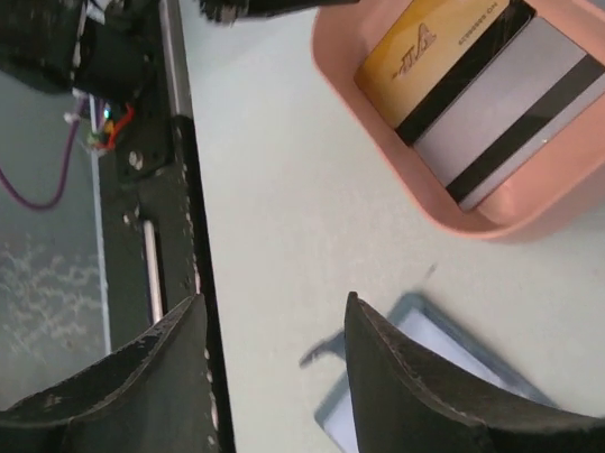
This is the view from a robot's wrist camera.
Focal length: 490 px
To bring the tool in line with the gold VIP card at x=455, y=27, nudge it right.
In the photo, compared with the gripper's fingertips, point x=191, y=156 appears higher.
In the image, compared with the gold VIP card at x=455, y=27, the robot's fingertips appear lower.
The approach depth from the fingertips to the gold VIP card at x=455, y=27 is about 180 mm.
